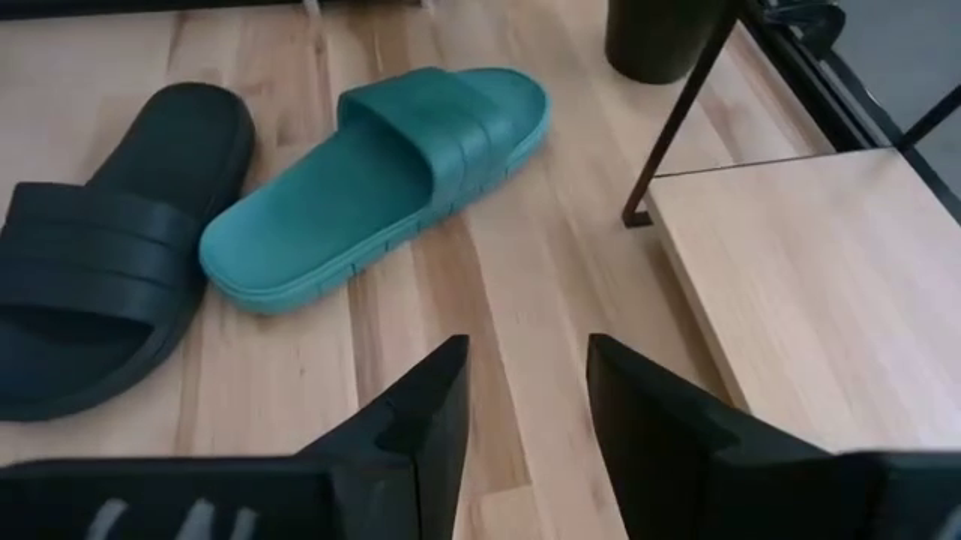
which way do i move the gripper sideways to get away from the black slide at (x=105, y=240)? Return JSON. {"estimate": "right"}
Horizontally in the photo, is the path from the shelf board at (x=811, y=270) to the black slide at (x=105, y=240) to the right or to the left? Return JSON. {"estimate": "left"}
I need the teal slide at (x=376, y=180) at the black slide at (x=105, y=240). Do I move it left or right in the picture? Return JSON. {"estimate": "left"}
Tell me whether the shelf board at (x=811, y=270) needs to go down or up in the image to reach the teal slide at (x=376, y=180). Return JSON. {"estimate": "up"}
